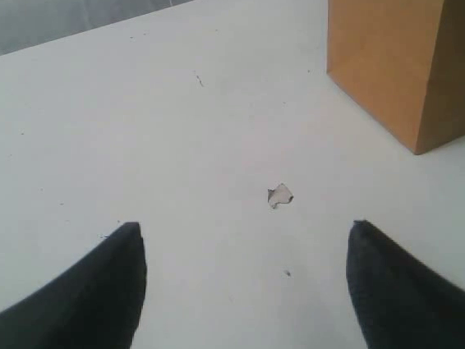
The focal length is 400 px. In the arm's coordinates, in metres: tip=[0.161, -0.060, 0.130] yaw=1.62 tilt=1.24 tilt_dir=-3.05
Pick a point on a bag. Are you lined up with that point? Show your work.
Bag: pixel (406, 46)
Going straight down, the gripper lands: below the picture
Gap right in the picture ≈ 0.114 m
Gap up in the picture ≈ 0.200 m
Picture right, in the arm's axes = (cos(yaw), sin(yaw)) = (cos(1.62), sin(1.62)) = (-0.049, 0.999)
Picture up, in the arm's axes = (-sin(yaw), cos(yaw)) = (-0.999, -0.049)
Move = gap right × picture right + gap up × picture up = 0.114 × (-0.049, 0.999) + 0.200 × (-0.999, -0.049) = (-0.205, 0.104) m
Goal = tip + move = (0.161, -0.060) + (-0.205, 0.104) = (-0.044, 0.044) m
Length of the move = √((-0.205)² + 0.104²) = 0.230 m
Lined up (within 0.02 m)? 0.230 ≥ 0.02, so no
